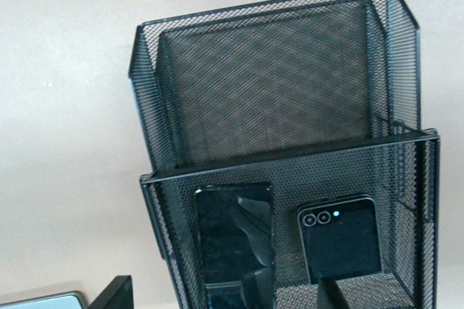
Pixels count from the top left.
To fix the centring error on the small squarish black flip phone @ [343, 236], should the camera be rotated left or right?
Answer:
Right.
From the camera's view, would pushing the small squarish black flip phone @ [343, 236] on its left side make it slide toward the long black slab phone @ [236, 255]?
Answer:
No.
